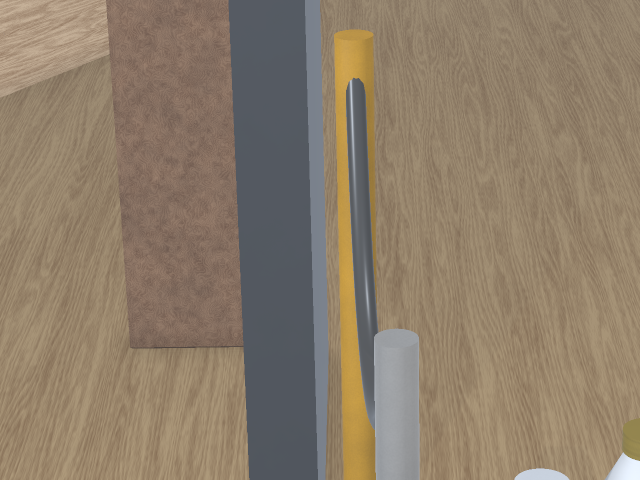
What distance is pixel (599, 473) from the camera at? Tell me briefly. About 8.7 ft from the camera.
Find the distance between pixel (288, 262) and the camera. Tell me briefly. Roughly 7.0 ft.
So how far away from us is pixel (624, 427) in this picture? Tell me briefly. About 3.5 ft from the camera.
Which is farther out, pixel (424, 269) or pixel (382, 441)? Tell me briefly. Probably pixel (424, 269).
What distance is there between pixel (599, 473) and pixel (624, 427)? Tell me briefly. About 5.3 ft, straight-line.
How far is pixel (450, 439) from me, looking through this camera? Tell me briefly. About 9.1 ft.
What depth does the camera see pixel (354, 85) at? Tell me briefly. 2.9 ft, roughly.
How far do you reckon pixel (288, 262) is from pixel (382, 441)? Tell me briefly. Around 4.8 ft.
